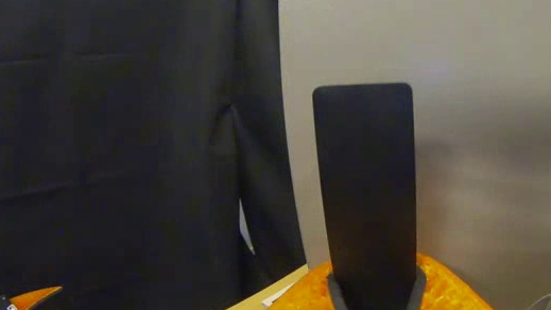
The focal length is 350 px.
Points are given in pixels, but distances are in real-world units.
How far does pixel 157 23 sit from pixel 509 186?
3.409 feet

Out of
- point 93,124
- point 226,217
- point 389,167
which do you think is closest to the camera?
point 389,167

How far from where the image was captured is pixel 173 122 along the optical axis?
1.05 meters

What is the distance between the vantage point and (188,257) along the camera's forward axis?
1212 mm

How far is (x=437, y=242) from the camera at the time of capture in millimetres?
132

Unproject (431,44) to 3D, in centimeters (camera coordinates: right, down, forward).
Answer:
(5.7, -4.8, 11.1)

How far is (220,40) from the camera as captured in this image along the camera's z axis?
107.5cm

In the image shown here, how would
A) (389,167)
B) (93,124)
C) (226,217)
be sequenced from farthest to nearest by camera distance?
1. (226,217)
2. (93,124)
3. (389,167)

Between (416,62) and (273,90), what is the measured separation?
973mm

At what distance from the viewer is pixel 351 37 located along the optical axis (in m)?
0.12

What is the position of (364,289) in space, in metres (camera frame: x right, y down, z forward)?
(0.029, 0.058, 0.115)

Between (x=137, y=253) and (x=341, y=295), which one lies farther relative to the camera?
(x=137, y=253)

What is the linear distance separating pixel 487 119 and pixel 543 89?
0.03m

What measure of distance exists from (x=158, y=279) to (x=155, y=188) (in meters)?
0.40

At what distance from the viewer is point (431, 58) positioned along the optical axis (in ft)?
0.37

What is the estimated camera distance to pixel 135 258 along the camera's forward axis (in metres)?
1.07

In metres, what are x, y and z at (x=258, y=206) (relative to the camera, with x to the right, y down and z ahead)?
(-0.071, 0.219, 1.268)

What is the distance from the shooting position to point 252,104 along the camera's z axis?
1129 mm

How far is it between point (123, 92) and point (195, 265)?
749 millimetres

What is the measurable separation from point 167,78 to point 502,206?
3.363 feet

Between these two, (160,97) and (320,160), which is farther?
(160,97)

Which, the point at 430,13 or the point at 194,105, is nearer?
the point at 430,13

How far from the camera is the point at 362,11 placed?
11.8 centimetres
